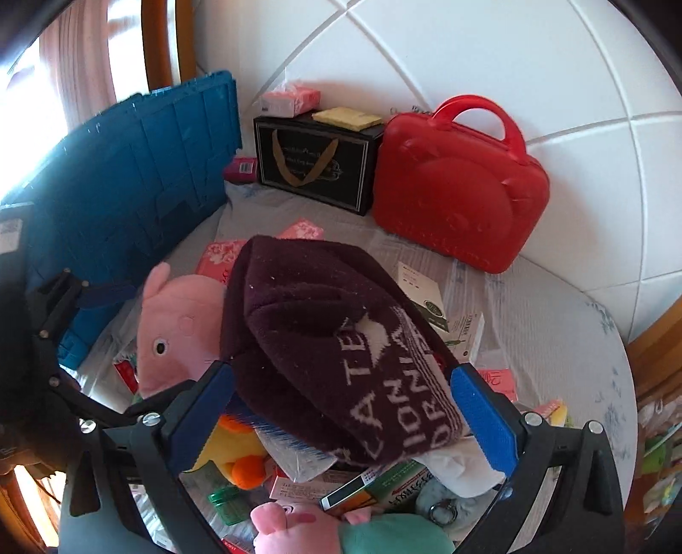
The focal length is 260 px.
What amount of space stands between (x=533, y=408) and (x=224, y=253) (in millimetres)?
558

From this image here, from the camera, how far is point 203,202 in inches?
16.61

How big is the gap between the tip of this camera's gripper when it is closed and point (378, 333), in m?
0.027

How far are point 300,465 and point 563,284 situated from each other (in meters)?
0.672

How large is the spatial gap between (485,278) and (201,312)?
18.86 inches

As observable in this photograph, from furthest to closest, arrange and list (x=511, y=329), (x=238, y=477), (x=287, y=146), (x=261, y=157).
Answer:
(x=261, y=157) > (x=287, y=146) > (x=511, y=329) > (x=238, y=477)

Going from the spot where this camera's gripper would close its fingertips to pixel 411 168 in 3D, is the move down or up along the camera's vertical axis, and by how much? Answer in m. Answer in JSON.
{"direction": "up", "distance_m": 0.220}

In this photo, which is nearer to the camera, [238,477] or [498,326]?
[238,477]

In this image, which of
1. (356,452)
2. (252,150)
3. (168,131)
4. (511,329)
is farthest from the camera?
(252,150)

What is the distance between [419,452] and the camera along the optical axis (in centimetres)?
11.4

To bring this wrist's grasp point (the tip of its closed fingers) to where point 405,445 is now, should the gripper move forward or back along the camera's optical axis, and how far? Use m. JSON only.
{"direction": "back", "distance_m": 0.020}

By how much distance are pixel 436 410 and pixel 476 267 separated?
39.3 centimetres

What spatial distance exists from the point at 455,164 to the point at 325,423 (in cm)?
36.9

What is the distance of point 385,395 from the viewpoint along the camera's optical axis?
0.385 ft

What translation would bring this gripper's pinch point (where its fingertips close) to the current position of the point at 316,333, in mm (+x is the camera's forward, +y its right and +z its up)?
(-5, -13, 15)

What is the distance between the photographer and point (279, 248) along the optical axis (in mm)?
162

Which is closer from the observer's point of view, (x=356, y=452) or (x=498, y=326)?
(x=356, y=452)

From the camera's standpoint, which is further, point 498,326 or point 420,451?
point 498,326

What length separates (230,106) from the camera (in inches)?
13.97

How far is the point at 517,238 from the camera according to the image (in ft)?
1.177

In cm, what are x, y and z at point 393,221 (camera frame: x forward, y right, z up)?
(46.4, 9.6, 12.2)

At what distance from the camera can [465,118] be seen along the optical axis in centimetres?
35.4

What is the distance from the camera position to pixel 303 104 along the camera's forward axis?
0.428 m

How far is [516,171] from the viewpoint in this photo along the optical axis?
29.3cm

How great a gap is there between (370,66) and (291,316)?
0.529 m

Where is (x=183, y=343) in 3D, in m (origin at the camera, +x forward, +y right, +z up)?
(0.148, -0.104, -0.036)

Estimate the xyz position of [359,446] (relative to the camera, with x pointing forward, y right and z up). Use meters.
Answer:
(0.107, 0.009, -0.074)
